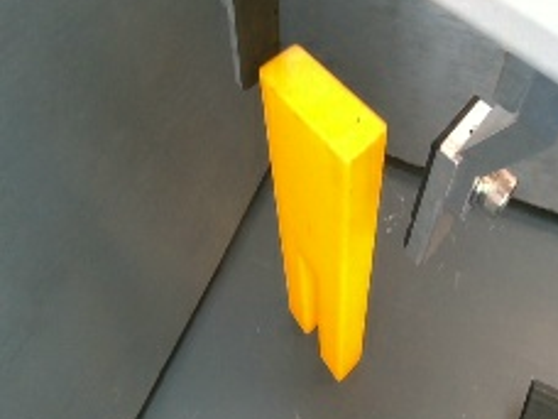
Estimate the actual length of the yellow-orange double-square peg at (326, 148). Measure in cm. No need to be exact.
It measures roughly 15 cm.
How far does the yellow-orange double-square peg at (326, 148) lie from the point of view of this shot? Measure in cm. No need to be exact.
Depth: 13 cm.
